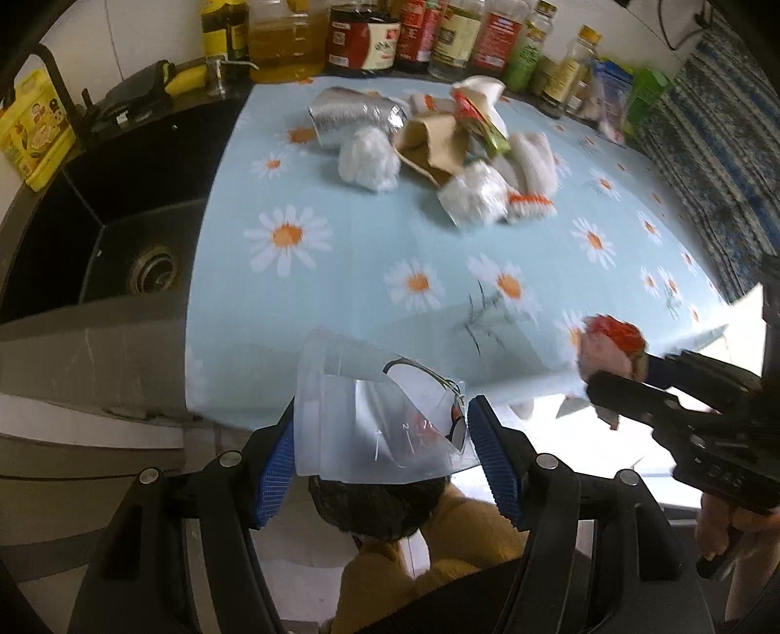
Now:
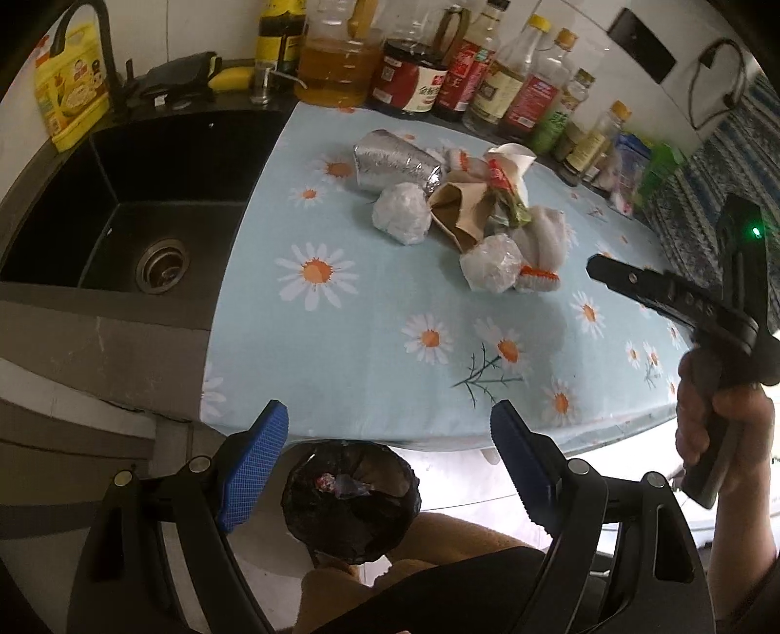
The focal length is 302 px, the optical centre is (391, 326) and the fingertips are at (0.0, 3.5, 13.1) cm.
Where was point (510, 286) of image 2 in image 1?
[500, 217]
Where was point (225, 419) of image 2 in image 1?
[211, 403]
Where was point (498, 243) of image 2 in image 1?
[476, 173]
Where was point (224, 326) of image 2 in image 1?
[199, 309]
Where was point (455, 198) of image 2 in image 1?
[423, 136]
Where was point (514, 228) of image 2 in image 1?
[493, 157]
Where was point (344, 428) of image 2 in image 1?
[334, 392]
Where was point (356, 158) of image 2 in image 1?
[313, 118]
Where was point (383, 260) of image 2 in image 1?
[356, 211]
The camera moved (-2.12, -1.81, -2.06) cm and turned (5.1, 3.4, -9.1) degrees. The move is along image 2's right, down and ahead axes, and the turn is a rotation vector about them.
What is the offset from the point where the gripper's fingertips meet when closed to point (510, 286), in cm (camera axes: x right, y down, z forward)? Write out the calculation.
Same point in image 1: (500, 217)
Lens distortion: too large to triangulate
Estimated depth ≈ 28.1 cm
Right of the camera ≈ 11.8 cm
Down from the camera ≈ -3.9 cm
Offset = (right, down, depth) − fingertips = (11.8, -3.9, 28.1) − (0.0, 3.5, 13.1) = (11.8, -7.4, 15.0) cm
Would the fingertips close on that exact spot? no
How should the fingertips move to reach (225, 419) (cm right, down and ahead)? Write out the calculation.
Same point in image 1: (211, 403)
Lens distortion: too large to triangulate
Estimated depth ≈ 17.0 cm
Right of the camera ≈ -10.9 cm
Down from the camera ≈ 6.1 cm
Offset = (right, down, depth) − fingertips = (-10.9, 6.1, 17.0) − (0.0, 3.5, 13.1) = (-10.9, 2.6, 3.9) cm
Would the fingertips close on that exact spot? no
